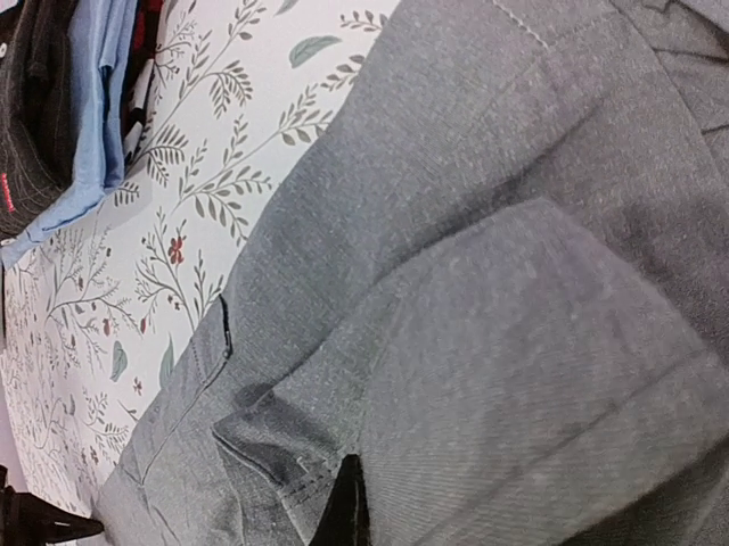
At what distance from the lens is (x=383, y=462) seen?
0.08 meters

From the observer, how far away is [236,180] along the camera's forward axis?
0.14 m

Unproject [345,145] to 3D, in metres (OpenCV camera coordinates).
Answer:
(-0.007, -0.040, 0.118)

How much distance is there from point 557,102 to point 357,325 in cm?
8.5

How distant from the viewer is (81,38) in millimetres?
159

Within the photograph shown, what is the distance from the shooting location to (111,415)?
208 millimetres

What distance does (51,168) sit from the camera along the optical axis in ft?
0.50

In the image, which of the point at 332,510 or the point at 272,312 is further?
the point at 272,312

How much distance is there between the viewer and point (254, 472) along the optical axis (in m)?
0.14

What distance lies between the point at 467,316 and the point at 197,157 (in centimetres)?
13.5

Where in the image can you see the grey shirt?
(513, 341)

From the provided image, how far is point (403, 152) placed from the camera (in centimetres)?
11.0

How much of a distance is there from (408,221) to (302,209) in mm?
37

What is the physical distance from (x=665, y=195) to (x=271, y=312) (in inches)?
4.86

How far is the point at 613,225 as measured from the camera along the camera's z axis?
0.08 m

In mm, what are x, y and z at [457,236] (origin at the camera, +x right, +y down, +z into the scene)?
(24, -9, 100)

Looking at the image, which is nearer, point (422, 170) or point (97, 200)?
point (422, 170)

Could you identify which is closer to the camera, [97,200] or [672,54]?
[672,54]
